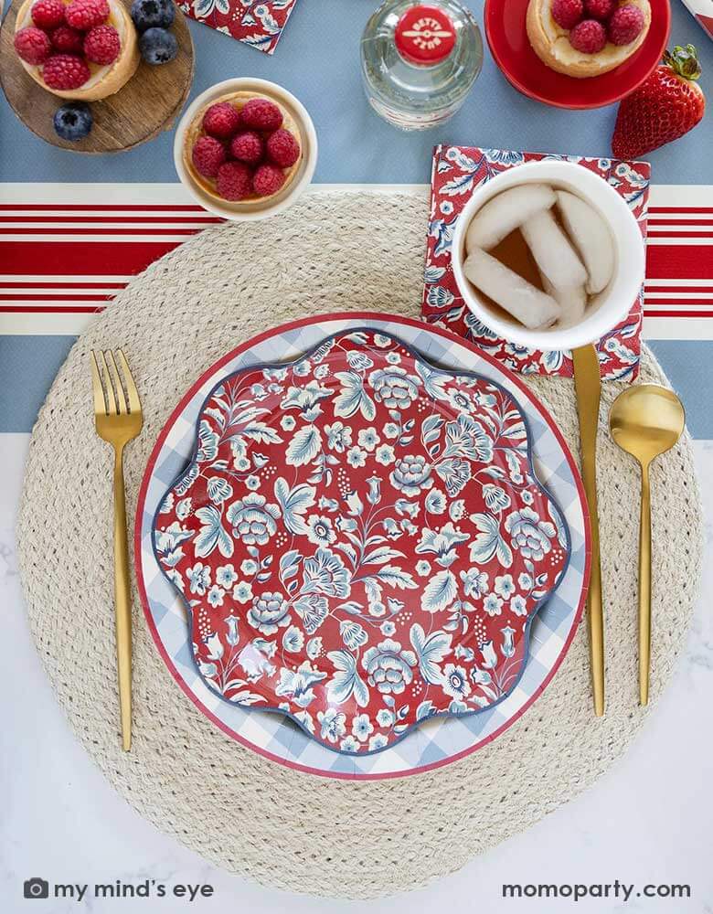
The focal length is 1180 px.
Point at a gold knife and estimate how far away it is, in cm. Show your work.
Position in the image: (589, 480)
Edge pixels: (586, 345), (600, 716)
Size in the image = sqrt((600 - 586)^2 + (716 - 345)^2) = 371 px
Actual size ≈ 20.5 cm
Distance = focal length * actual size / size in the image = 1180 * 20.5 / 371 = 65.2 cm
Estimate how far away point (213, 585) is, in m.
0.651
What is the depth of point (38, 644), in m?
0.664
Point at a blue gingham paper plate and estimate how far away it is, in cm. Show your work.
Position in the image: (439, 729)
Edge pixels: (274, 331), (439, 766)
Size in the image = sqrt((439 - 274)^2 + (766 - 331)^2) = 465 px
Actual size ≈ 25.3 cm
Distance = focal length * actual size / size in the image = 1180 * 25.3 / 465 = 64.2 cm
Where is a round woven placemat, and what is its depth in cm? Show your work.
Position in the image: (199, 752)
Edge pixels: (139, 281), (479, 851)
Size in the image = sqrt((479 - 139)^2 + (851 - 281)^2) = 664 px
Actual size ≈ 37.2 cm
Distance = focal length * actual size / size in the image = 1180 * 37.2 / 664 = 66.1 cm
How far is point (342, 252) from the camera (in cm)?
65.0
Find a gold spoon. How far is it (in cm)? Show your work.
Position in the image: (644, 441)
Edge pixels: (644, 702), (647, 384)
Size in the image = sqrt((647 - 644)^2 + (702 - 384)^2) = 318 px
Actual size ≈ 17.6 cm
Distance = focal length * actual size / size in the image = 1180 * 17.6 / 318 = 65.3 cm
